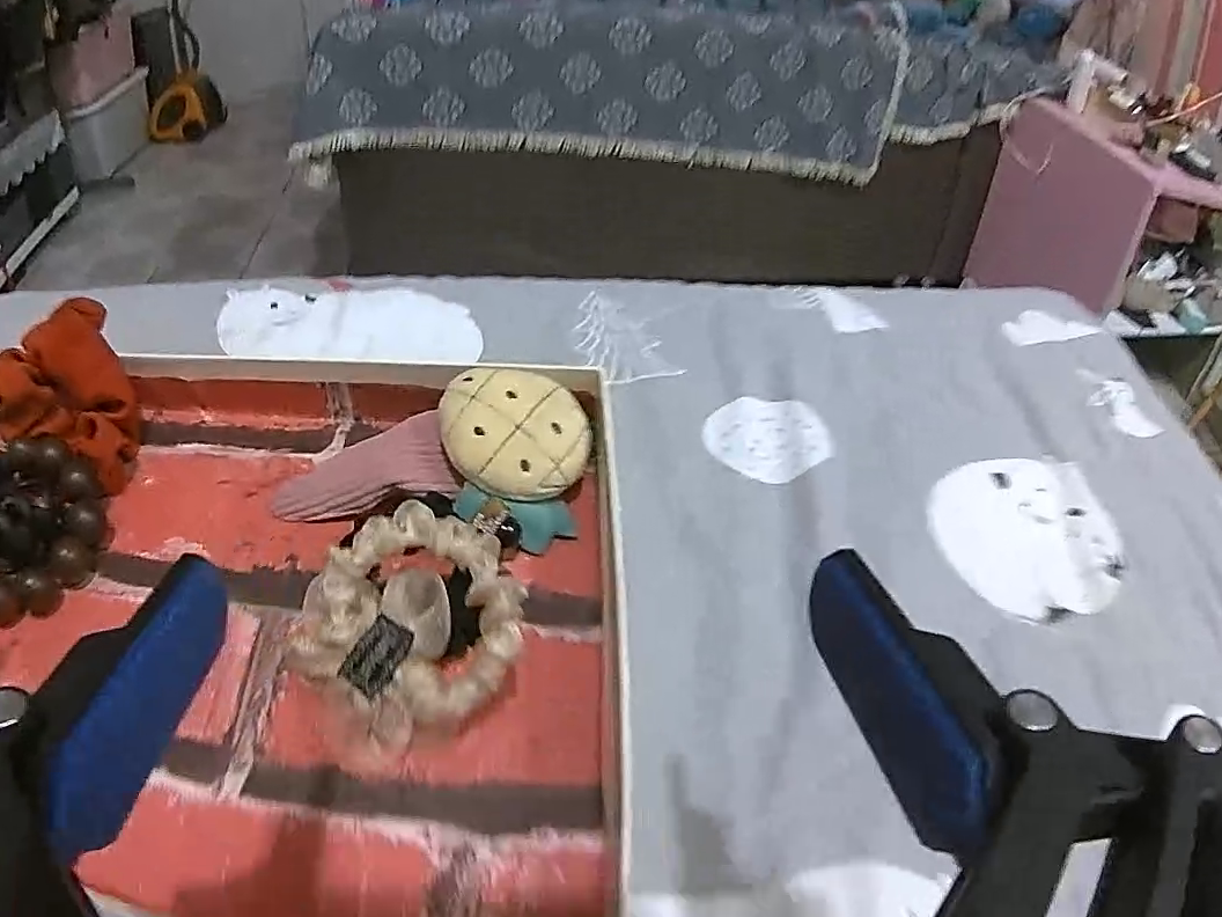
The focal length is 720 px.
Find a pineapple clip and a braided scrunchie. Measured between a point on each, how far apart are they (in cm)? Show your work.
Pineapple clip: pixel (513, 434), depth ≈ 27.3 cm
Braided scrunchie: pixel (414, 621), depth ≈ 22.0 cm
Difference across the image ≈ 6.5 cm
Depth difference = 27.3 − 22.0 = 5.3 cm
Distance = √(difference across the image² + depth difference²) = √(6.5² + 5.3²) = 8.4 cm
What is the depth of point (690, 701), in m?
0.218
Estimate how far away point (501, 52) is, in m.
1.340
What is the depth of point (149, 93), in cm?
280.3
